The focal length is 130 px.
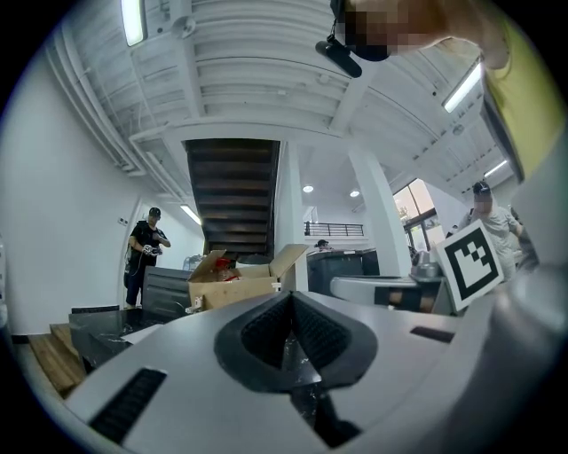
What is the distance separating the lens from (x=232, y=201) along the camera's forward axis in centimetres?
211.5

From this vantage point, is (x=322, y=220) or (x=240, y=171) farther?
(x=322, y=220)

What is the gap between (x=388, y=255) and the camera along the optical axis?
3.503 feet

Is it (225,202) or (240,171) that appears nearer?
(240,171)

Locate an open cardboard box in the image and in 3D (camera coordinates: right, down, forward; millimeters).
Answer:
[235, 278], at (-301, 317, 741)

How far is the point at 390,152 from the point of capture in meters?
1.842

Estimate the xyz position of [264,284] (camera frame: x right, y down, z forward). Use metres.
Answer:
(-0.117, 0.322, 0.698)

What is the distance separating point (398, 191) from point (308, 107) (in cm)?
747.4

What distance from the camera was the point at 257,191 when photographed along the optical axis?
6.973 ft

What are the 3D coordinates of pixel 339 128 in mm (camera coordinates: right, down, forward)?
(668, -1231, 1397)

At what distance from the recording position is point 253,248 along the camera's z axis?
112.60 inches

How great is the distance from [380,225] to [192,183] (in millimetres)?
2539

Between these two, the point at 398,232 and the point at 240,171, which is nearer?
the point at 398,232

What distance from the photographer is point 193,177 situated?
1.747 metres

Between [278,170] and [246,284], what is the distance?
2.089m

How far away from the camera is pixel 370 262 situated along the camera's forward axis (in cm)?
130.3

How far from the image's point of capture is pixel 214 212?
222.9 centimetres

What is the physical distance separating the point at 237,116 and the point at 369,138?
1890mm
